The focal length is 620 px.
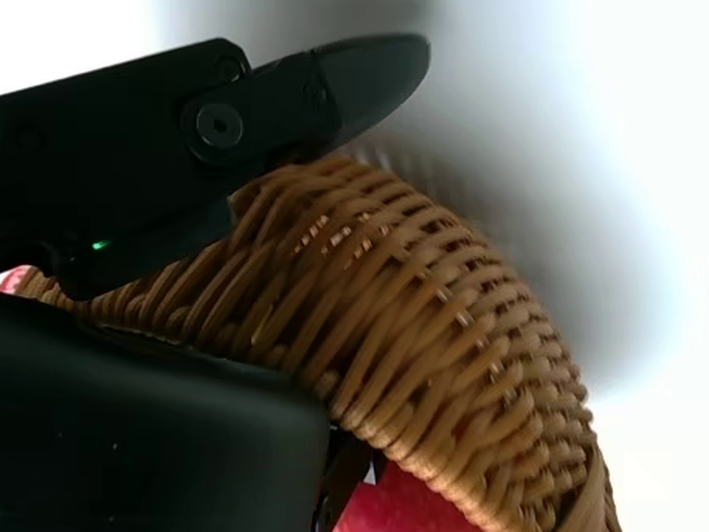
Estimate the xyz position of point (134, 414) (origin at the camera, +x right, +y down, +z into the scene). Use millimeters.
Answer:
(-26, 17, 72)

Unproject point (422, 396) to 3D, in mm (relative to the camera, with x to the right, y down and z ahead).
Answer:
(12, 23, 109)

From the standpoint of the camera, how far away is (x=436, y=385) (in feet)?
0.360

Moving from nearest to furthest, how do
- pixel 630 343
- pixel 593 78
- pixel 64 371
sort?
pixel 64 371, pixel 593 78, pixel 630 343

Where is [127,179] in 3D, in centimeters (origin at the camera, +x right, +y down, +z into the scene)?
(-3.0, -1.1, 7.8)

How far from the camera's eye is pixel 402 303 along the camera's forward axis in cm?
10.7

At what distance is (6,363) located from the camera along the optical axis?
2.59 inches

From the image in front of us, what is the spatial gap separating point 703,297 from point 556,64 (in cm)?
9.2

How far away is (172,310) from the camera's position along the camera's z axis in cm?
10.2

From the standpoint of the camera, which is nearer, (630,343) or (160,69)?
(160,69)

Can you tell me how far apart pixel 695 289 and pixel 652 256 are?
0.063 feet

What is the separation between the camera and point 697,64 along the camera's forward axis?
0.133 metres

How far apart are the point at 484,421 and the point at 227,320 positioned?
1.97 inches

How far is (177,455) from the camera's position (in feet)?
0.245

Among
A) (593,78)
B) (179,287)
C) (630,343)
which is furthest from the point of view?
(630,343)

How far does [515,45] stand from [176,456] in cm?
11.6

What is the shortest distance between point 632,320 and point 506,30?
112 mm

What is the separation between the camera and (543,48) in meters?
0.139

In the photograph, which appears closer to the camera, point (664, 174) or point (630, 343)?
point (664, 174)

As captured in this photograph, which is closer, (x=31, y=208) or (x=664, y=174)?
(x=31, y=208)

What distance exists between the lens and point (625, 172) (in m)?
0.157

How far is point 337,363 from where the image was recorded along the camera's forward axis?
10.3 centimetres

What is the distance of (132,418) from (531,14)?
0.116 metres
